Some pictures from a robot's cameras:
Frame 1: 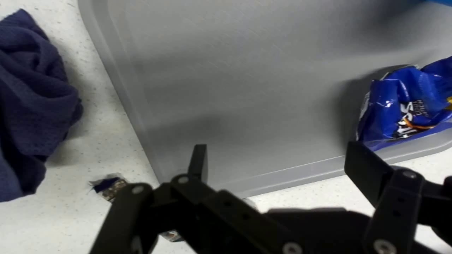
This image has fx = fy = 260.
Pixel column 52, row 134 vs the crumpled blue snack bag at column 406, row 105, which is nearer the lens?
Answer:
pixel column 52, row 134
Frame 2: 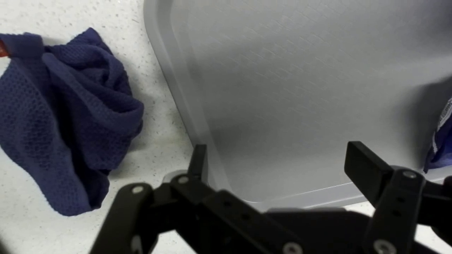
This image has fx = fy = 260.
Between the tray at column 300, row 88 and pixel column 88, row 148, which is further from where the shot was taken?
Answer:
tray at column 300, row 88
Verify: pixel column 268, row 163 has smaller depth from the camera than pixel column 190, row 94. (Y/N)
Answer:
N.
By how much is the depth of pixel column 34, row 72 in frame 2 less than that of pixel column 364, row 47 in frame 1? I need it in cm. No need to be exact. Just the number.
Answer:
10
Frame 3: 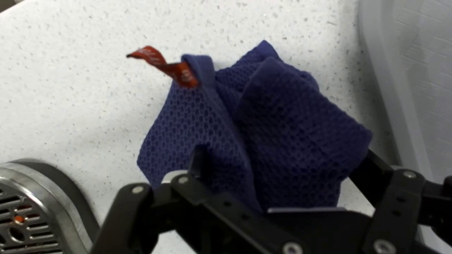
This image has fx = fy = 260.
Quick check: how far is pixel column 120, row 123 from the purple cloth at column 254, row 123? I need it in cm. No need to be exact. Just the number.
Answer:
15
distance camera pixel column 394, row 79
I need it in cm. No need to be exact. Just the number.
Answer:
16
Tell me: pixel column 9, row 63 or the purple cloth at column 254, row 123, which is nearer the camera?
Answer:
purple cloth at column 254, row 123
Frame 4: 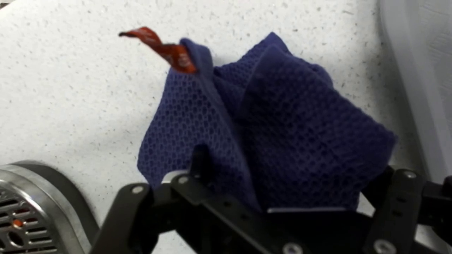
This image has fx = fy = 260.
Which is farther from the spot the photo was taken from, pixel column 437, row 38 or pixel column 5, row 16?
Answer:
pixel column 5, row 16
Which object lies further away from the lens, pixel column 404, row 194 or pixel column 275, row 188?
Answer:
pixel column 275, row 188
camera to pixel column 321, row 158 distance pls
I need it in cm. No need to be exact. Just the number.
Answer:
12
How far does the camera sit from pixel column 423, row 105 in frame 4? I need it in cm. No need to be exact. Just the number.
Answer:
14
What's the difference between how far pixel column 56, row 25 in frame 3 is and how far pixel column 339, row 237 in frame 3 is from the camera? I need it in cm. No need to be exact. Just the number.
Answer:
13
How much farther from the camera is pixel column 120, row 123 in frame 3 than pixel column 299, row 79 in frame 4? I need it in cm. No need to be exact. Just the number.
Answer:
11
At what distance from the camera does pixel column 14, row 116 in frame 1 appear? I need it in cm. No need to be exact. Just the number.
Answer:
21
